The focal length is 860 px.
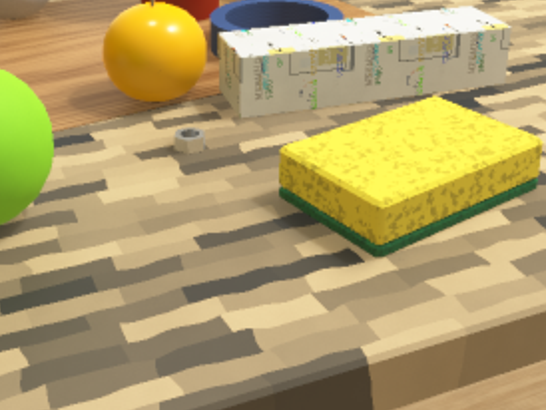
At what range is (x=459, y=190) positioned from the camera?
0.397 metres

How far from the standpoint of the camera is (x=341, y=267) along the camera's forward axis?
14.79 inches

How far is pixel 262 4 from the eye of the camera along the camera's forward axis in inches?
25.50

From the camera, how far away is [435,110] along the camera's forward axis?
0.455 m

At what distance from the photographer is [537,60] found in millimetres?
603

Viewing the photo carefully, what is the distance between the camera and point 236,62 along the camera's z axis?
1.644 ft

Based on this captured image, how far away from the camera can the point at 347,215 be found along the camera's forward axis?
388mm

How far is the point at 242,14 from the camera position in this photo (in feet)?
2.109
